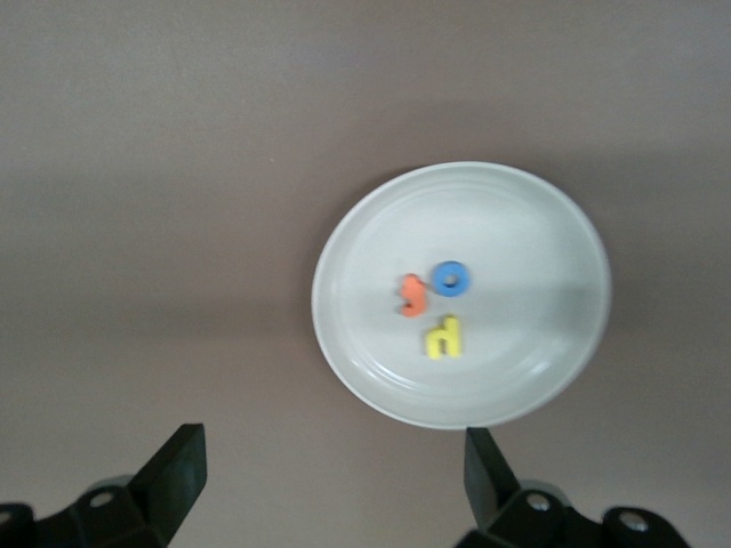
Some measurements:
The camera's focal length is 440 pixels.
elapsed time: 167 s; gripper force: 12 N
Query: What depth would a depth sensor at the camera report for the beige plate at (548, 228)?
Result: 29.0 cm
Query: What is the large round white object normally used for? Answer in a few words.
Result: Serving or holding food
Query: you need to point at the beige plate at (548, 228) - up or down in your camera picture?
Result: up
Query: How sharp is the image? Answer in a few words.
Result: Slightly blurry and soft
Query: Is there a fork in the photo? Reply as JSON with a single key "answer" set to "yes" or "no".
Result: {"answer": "no"}
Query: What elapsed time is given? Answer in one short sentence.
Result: The elapsed time is 167 s.
